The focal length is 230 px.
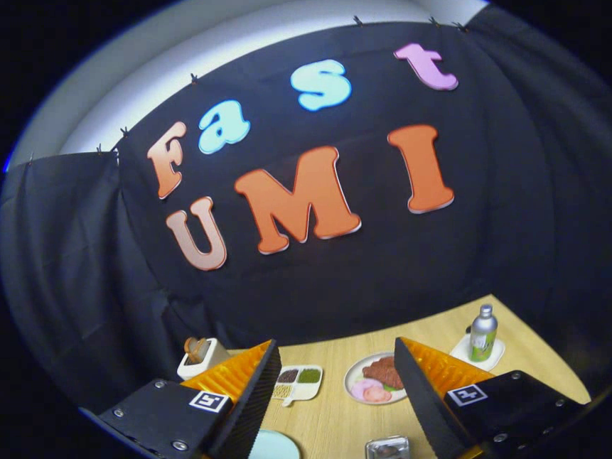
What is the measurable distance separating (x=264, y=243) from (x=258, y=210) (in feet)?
0.432

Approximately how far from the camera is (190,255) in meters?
0.926

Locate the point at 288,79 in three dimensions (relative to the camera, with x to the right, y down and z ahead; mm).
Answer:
(-82, -613, 664)

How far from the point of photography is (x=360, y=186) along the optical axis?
0.682 metres

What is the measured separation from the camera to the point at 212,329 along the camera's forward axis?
104.0 cm

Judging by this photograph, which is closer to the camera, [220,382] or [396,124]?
[220,382]

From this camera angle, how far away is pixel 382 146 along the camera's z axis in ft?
2.088

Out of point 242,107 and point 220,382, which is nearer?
point 220,382

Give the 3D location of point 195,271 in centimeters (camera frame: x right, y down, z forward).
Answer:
(-49.8, 19.9, 93.9)

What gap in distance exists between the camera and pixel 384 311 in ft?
2.457

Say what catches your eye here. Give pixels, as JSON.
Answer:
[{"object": "wooden table", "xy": [335, 422]}]

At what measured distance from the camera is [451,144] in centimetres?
57.8

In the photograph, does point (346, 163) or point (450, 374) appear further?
point (346, 163)

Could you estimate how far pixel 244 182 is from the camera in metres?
0.771

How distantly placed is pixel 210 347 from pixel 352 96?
1.024 m

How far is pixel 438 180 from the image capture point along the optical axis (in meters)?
0.615

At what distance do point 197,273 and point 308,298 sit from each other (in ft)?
1.686

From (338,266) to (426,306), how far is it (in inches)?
14.44
